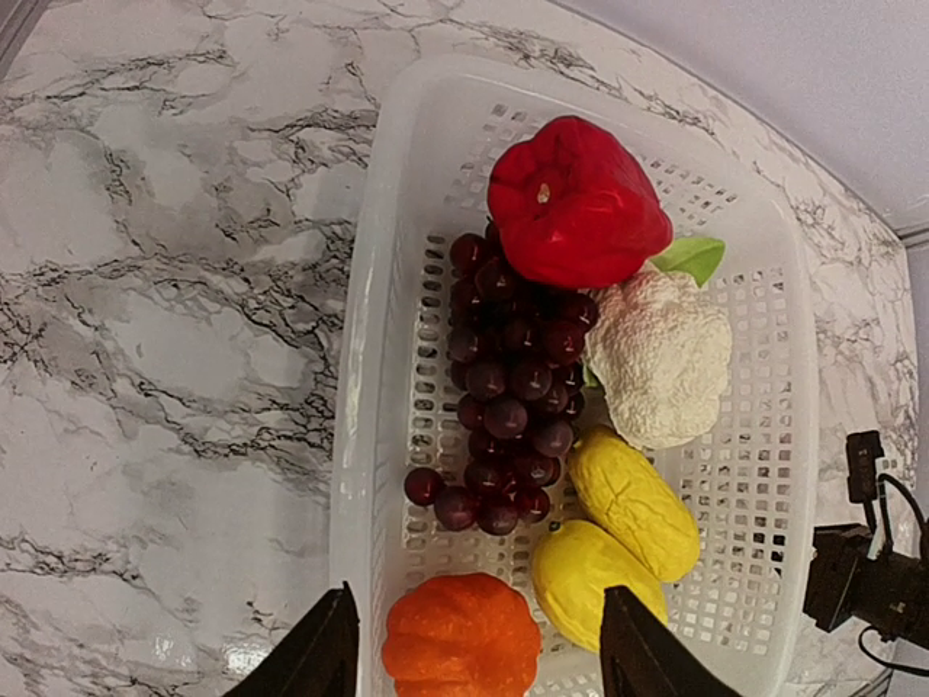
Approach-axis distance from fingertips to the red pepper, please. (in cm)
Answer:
The red pepper is 13.3 cm ahead.
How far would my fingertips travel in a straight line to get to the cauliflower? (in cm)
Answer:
Around 16.6 cm to the cauliflower.
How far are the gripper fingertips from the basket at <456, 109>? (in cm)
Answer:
Looks like 19.4 cm.
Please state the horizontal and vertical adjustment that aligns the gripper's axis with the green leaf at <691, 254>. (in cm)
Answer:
The gripper should go 14.0 cm right and 2.6 cm up.
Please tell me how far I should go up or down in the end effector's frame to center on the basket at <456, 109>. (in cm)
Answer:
The TCP, moving up or down in the end effector's frame to center on the basket at <456, 109>, needs to go 10.4 cm up.
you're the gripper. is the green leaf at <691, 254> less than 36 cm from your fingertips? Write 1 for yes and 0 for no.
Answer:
1
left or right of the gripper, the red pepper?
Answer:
Should be right.
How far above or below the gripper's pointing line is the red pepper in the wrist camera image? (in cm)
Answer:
Target offset 6.3 cm up.
